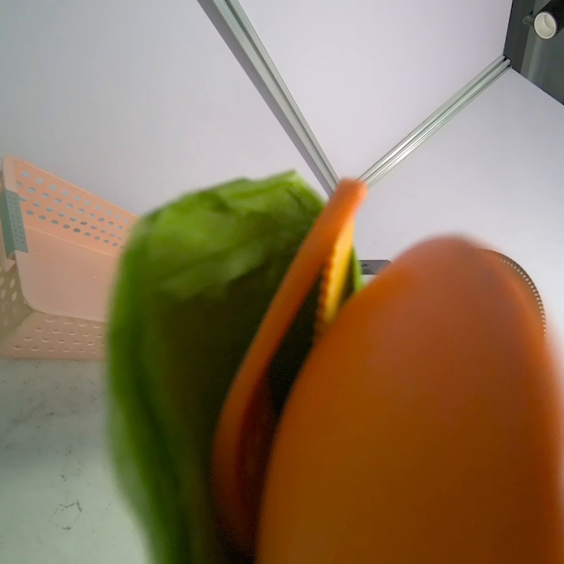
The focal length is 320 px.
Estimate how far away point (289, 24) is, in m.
0.518
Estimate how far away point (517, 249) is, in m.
0.756
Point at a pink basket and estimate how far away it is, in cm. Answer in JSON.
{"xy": [51, 236], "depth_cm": 44.3}
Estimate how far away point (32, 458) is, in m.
0.282
